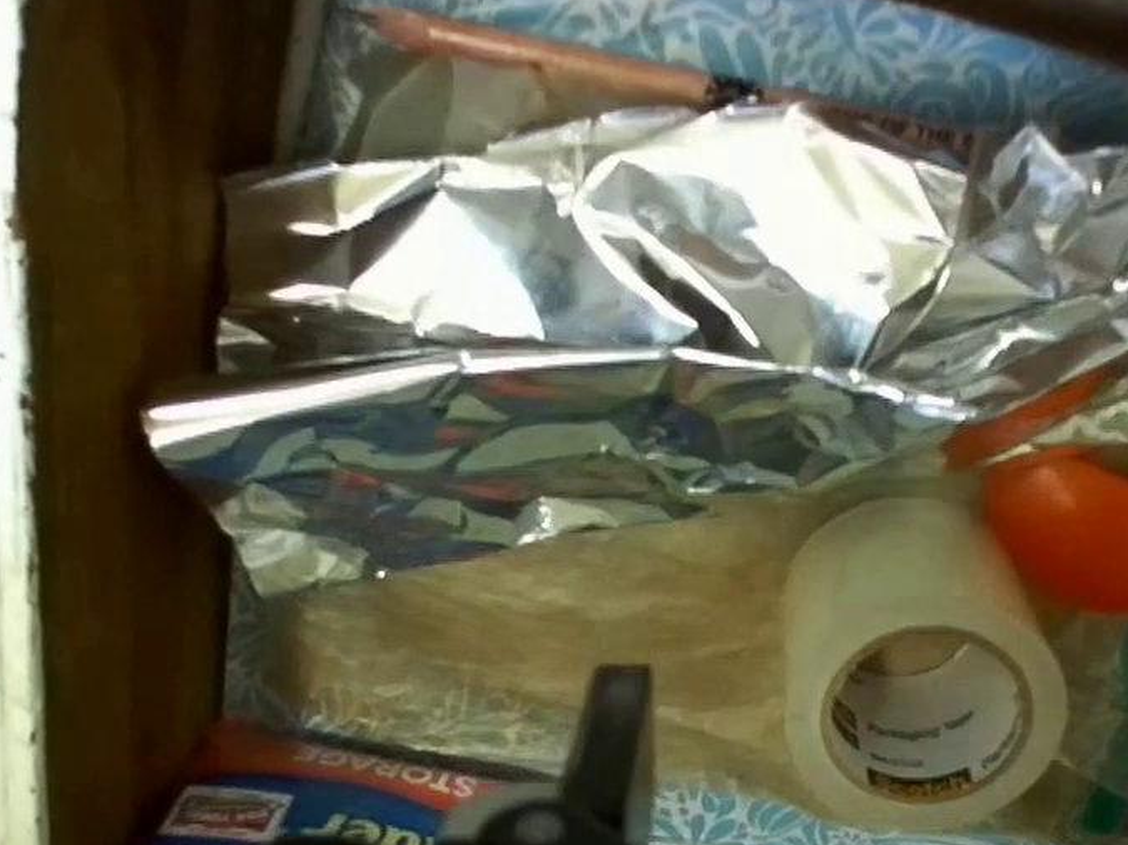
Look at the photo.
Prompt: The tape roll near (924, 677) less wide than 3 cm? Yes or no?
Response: no

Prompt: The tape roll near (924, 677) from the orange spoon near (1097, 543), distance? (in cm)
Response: 4.9

